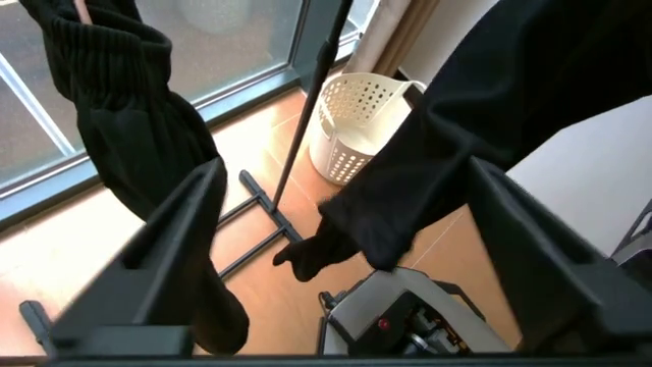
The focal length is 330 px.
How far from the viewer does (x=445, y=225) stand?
1.477m

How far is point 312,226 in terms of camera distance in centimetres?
130.5

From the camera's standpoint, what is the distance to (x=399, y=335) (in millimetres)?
984

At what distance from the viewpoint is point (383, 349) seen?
0.956 metres
